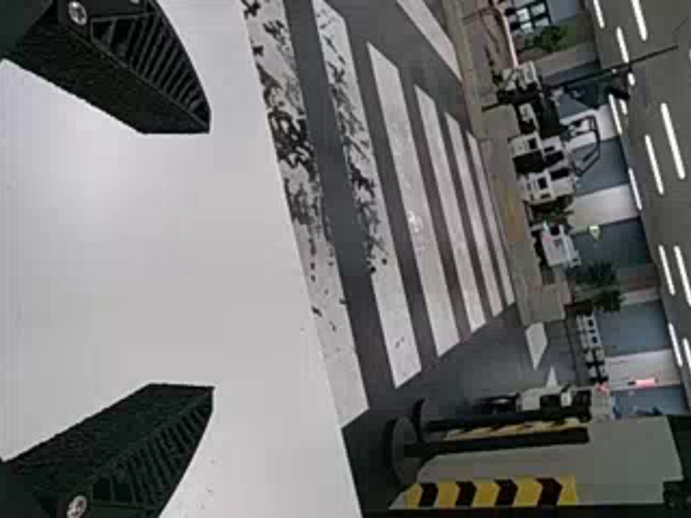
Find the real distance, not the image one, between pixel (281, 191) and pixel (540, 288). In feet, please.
24.1
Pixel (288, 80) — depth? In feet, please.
7.2
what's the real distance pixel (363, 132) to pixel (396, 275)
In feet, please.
2.9
